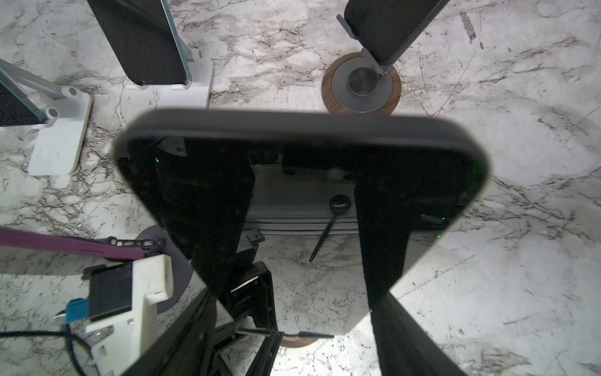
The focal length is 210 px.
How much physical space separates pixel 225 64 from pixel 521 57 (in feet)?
1.234

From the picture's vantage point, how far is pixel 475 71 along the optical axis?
0.256 metres

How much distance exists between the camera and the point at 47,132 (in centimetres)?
29.1

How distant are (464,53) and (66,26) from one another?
0.612m

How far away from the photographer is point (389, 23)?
17.6 centimetres

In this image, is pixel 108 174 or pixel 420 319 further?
pixel 108 174

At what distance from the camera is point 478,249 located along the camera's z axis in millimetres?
207

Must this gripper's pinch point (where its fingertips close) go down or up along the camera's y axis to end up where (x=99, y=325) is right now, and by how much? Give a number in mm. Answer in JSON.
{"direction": "down", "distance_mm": 39}

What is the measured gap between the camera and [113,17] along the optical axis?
19.4cm

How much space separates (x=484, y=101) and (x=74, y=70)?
57.6 centimetres

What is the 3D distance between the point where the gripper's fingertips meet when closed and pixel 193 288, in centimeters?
17.8

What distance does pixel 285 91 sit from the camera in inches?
10.94

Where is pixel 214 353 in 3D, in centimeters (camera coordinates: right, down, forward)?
(-3.0, 6.2, 8.2)

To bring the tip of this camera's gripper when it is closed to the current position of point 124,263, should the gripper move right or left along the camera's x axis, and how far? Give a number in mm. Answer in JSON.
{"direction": "left", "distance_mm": 126}

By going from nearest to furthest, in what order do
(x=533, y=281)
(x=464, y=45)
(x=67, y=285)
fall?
1. (x=533, y=281)
2. (x=67, y=285)
3. (x=464, y=45)

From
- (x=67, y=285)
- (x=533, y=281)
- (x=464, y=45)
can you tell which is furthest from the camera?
(x=464, y=45)

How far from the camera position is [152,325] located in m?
0.152

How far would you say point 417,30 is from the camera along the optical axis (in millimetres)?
164

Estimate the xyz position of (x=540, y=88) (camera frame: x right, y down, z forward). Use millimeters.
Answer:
(287, -101, 243)

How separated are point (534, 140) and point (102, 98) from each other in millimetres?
551

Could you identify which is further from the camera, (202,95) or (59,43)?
(59,43)

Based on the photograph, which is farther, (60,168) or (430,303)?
(60,168)

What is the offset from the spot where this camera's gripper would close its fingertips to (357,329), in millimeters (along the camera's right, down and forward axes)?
(61, 81, 107)

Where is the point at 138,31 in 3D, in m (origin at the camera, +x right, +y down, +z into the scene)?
(-0.146, -0.133, 0.199)

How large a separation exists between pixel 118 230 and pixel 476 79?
18.36 inches

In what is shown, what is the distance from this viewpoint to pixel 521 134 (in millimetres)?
232

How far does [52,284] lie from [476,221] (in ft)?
1.562
